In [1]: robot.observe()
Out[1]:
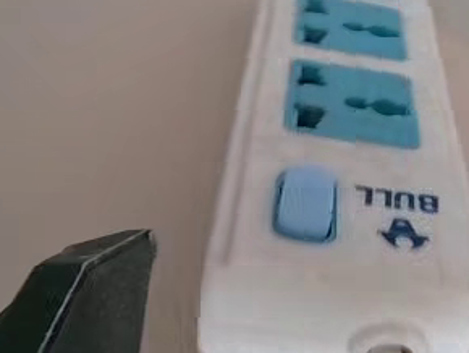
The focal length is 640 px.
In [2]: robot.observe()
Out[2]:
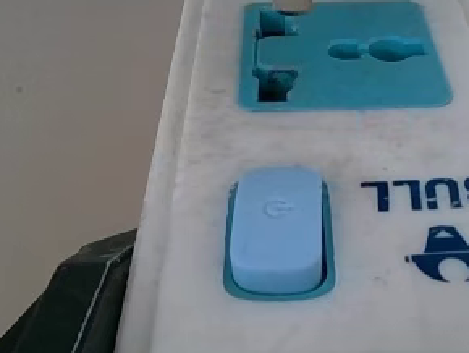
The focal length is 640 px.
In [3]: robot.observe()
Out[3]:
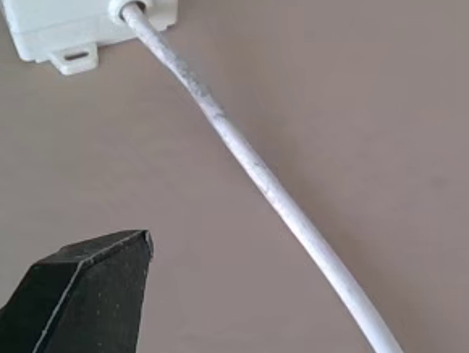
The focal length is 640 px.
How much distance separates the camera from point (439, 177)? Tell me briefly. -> About 23.9 centimetres.
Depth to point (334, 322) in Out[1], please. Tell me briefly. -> Looks like 12.4 centimetres.
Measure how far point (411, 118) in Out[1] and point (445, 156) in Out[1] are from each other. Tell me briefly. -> ~1.4 centimetres
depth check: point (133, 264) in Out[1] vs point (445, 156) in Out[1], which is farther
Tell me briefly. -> Point (445, 156) in Out[1], by depth.
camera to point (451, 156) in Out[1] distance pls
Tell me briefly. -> It's roughly 15.1 centimetres from the lens.
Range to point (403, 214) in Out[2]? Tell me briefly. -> It's 7.8 centimetres away.
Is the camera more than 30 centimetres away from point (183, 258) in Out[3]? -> no
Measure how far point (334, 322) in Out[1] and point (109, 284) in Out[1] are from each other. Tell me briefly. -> Straight line: 5.6 centimetres.
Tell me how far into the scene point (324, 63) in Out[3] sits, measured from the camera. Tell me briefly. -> Around 26.6 centimetres.
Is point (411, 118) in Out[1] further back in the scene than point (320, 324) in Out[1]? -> yes
